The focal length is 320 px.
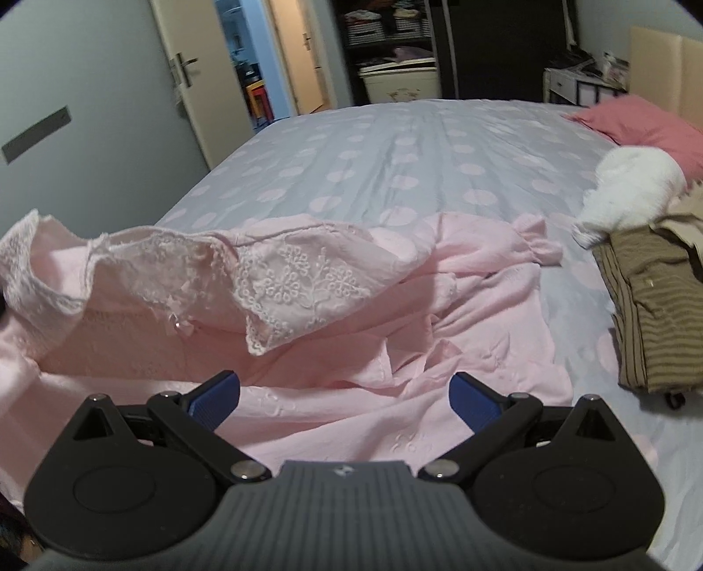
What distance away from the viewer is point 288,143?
3.657ft

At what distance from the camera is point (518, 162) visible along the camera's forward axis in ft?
2.287

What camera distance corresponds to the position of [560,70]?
1235 millimetres

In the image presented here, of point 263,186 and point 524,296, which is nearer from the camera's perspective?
point 524,296

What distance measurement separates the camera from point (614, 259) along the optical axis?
0.386 m

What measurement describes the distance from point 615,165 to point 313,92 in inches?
154.00

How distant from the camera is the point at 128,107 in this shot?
51.20 inches

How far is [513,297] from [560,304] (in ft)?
0.272

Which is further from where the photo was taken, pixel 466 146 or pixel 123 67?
pixel 123 67

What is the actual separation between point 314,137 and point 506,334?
1020mm

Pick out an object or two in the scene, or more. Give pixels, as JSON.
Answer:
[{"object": "white garment", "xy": [628, 193]}, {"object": "brown striped shirt", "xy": [659, 316]}]

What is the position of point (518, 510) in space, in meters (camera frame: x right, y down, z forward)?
(0.029, 0.037, 0.042)

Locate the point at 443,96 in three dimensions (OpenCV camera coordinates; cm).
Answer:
(67.1, -139.2, 193.4)

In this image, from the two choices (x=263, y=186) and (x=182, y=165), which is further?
(x=182, y=165)

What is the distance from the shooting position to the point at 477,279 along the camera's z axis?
0.391 metres

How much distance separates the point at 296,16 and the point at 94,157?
3.004m

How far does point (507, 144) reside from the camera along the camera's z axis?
0.784m

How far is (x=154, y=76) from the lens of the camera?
1.387 meters
